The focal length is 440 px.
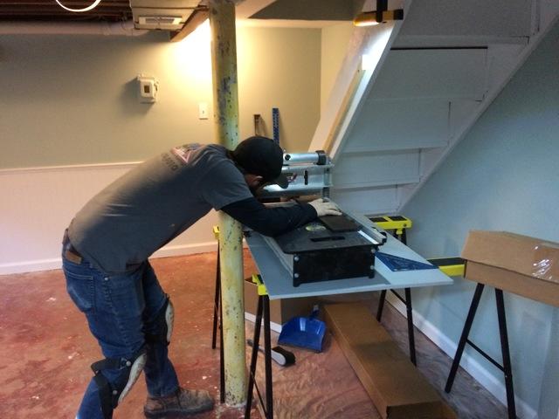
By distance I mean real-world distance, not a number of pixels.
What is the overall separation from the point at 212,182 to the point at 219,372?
1208 mm

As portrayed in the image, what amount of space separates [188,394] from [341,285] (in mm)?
1038

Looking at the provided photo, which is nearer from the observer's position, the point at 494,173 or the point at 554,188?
the point at 554,188

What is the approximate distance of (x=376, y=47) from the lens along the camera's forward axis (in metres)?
1.67

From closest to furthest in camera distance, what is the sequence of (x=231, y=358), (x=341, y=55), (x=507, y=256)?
1. (x=507, y=256)
2. (x=231, y=358)
3. (x=341, y=55)

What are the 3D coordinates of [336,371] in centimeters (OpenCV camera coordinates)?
(29, 83, 227)

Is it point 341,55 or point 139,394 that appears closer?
point 139,394

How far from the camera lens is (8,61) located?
3152mm

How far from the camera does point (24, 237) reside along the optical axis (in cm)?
349

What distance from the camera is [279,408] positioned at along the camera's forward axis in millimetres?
2020

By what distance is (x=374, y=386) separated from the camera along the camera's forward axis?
200cm

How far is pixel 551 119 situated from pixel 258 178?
1.14m

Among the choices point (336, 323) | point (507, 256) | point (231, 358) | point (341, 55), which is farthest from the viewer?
point (341, 55)

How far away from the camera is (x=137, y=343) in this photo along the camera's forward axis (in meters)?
1.69

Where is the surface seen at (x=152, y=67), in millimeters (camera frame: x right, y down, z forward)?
(-974, -1088, 3393)

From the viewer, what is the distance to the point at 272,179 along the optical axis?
1640mm

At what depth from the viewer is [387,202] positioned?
2.56 m

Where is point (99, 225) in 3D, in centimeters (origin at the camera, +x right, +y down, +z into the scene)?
(-63, 6, 155)

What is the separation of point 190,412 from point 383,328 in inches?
43.3

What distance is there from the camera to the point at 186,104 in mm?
3539

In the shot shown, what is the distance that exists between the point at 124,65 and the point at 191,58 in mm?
507

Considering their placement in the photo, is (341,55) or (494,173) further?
(341,55)

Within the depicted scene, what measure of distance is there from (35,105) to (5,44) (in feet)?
1.45
